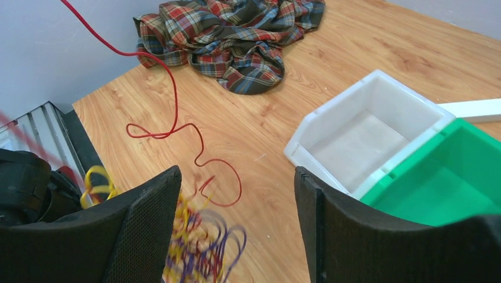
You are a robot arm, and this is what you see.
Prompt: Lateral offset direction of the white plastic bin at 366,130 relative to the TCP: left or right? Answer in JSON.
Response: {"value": "right"}

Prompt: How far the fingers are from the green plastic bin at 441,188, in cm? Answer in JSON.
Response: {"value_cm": 33.0}

